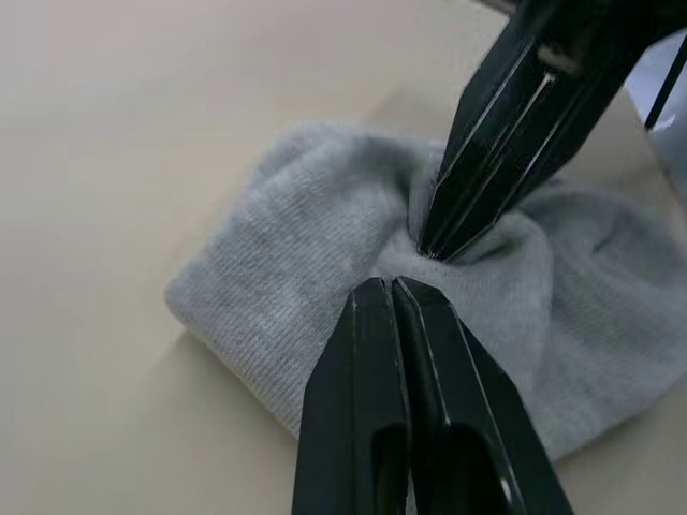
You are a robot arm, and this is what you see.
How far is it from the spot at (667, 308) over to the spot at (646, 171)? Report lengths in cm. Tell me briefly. Somewhere around 7.7 centimeters.
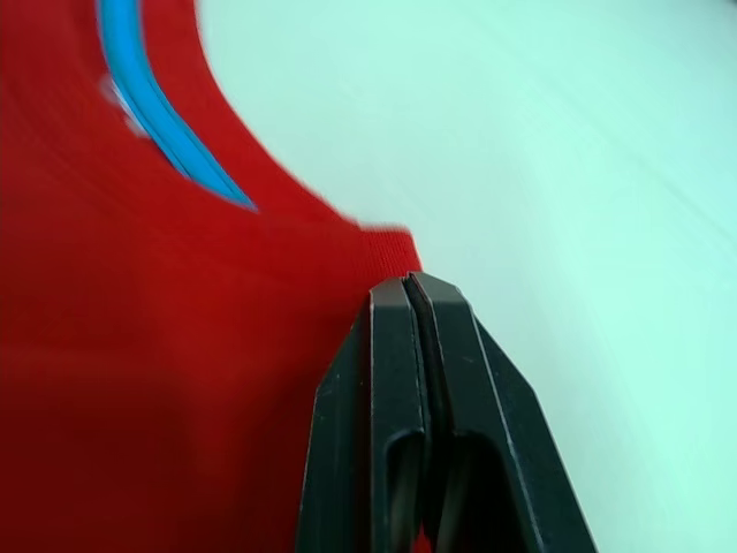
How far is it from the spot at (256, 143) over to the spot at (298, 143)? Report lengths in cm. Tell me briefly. Somewhere around 1.1 centimeters.
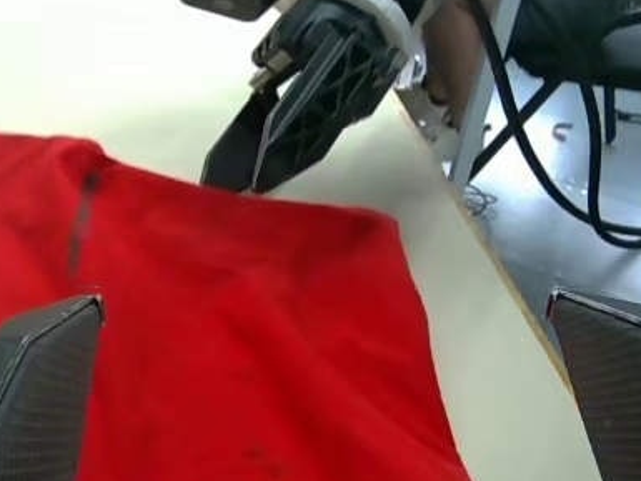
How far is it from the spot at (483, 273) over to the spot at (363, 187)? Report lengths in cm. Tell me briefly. Somewhere around 8.0 centimeters.
